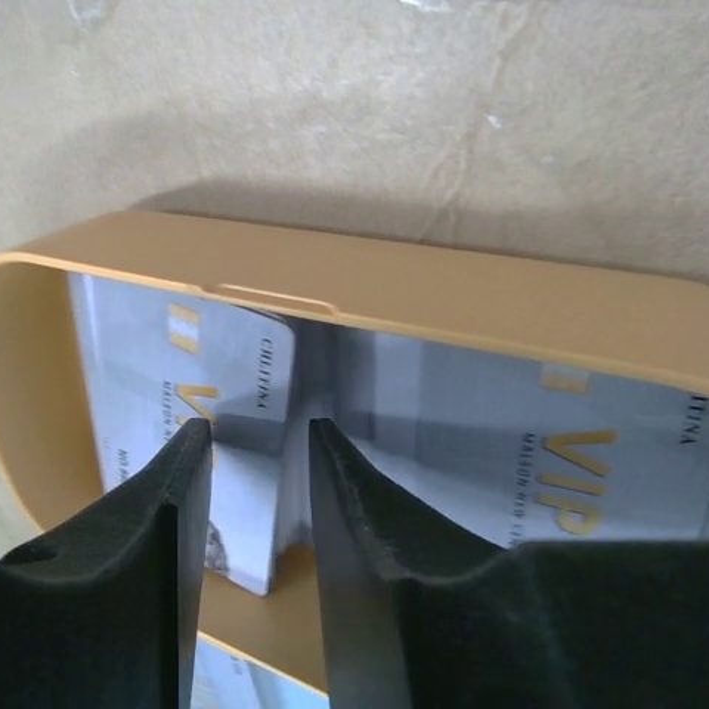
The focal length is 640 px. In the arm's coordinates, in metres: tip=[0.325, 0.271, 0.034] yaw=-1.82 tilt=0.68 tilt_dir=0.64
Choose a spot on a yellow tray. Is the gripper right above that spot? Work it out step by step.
Yellow tray: pixel (656, 328)
Going straight down, the gripper lands at: (259, 430)
Error right in the image: about 0.071 m
Error up in the image: about 0.046 m
Image right, in the arm's axes = (cos(yaw), sin(yaw)) = (cos(-1.82), sin(-1.82)) = (-0.247, -0.969)
Image up, in the arm's axes = (-sin(yaw), cos(yaw)) = (0.969, -0.247)
Move = error right * image right + error up * image up = 0.071 * (-0.247, -0.969) + 0.046 * (0.969, -0.247) = (0.027, -0.080) m
Goal = tip + move = (0.325, 0.271) + (0.027, -0.080) = (0.352, 0.191) m
Length of the move = sqrt(0.027^2 + (-0.080)^2) = 0.084 m
Lined up (within 0.02 m)? 0.084 >= 0.02, so no
